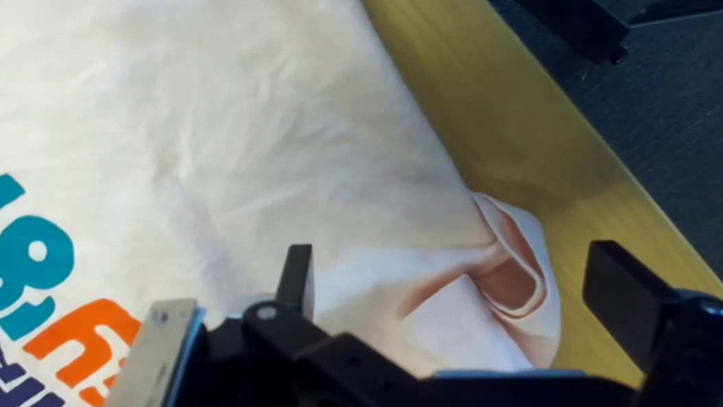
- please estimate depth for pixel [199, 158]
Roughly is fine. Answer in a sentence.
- The depth is 21cm.
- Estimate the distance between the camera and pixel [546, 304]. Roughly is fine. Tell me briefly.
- Roughly 20cm.
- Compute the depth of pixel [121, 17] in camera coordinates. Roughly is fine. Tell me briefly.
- Around 20cm.
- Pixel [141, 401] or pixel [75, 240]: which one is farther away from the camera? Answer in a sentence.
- Pixel [75, 240] sits farther back.
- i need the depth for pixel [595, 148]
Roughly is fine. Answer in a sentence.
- The depth is 21cm.
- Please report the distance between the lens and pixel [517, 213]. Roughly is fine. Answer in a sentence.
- The camera is 20cm from pixel [517, 213].
